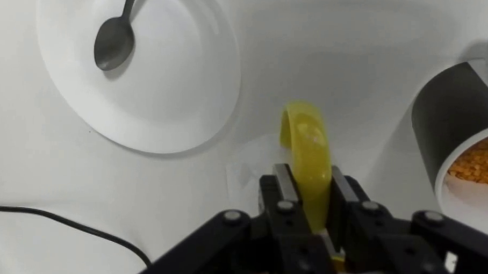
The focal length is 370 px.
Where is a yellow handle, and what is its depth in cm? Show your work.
Position in the image: (302, 130)
Endpoints: (294, 101), (325, 224)
Size in the image = √((325 − 294)² + (224 − 101)²) = 127 px
True size ≈ 6.0 cm
Depth = focal length × true size / size in the image = 370 × 6.0 / 127 = 17.5 cm
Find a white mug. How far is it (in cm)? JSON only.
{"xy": [479, 100], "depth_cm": 22.6}
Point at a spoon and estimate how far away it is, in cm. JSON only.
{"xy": [113, 47], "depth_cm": 31.9}
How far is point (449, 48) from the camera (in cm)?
27.3
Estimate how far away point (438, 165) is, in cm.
22.5
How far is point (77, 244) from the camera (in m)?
0.51
